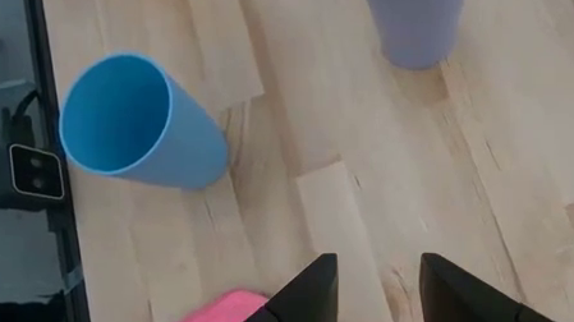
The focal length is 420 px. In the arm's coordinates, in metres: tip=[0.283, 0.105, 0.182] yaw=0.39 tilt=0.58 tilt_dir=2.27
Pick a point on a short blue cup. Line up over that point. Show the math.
Short blue cup: at (139, 136)
Spot straight below the gripper: (414, 275)
Offset right in the picture ≈ -0.202 m
Offset up in the picture ≈ 0.105 m
Picture right, in the arm's axes = (cos(yaw), sin(yaw)) = (cos(0.39), sin(0.39)) = (0.925, 0.380)
Picture up, in the arm's axes = (-sin(yaw), cos(yaw)) = (-0.380, 0.925)
Move = offset right × picture right + offset up × picture up = -0.202 × (0.925, 0.380) + 0.105 × (-0.380, 0.925) = (-0.227, 0.020) m
New position = tip + move = (0.283, 0.105) + (-0.227, 0.020) = (0.056, 0.125) m
Length of the move = √((-0.227)² + 0.020²) = 0.228 m
Lined up to begin with (within 0.02 m)? 0.228 ≥ 0.02, so no
